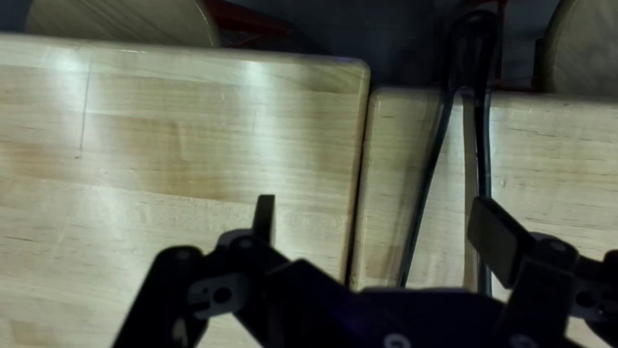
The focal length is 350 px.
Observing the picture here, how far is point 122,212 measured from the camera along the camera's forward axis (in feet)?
0.839

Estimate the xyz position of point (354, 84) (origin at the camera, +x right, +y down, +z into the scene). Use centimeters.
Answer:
(2.7, -5.3, 21.0)

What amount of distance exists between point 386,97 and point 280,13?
1072 mm

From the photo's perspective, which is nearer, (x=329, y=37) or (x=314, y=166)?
(x=314, y=166)

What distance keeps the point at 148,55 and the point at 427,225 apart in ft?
0.678

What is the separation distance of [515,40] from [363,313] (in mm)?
1222

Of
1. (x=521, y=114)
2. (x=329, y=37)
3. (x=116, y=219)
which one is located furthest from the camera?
(x=329, y=37)

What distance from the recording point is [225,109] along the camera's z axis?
8.85 inches

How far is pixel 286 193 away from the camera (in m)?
0.236

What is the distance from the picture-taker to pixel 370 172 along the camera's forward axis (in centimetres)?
22.6

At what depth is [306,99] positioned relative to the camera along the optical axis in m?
0.216

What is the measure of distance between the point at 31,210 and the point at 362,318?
29.0 centimetres

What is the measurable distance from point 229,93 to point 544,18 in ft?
3.797

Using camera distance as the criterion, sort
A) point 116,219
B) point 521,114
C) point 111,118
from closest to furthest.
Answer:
point 521,114 → point 111,118 → point 116,219

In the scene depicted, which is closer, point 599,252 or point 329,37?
point 599,252

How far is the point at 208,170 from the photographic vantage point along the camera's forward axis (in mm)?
238

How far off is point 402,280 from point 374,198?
0.060 meters

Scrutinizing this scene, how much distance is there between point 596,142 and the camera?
202mm

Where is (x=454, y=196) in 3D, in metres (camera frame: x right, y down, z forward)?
(0.091, 0.014, 0.222)

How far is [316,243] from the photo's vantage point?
244 millimetres

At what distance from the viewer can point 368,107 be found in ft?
0.716

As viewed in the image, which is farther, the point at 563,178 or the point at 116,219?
the point at 116,219

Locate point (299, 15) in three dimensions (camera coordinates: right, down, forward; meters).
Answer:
(-0.032, -0.518, 1.155)
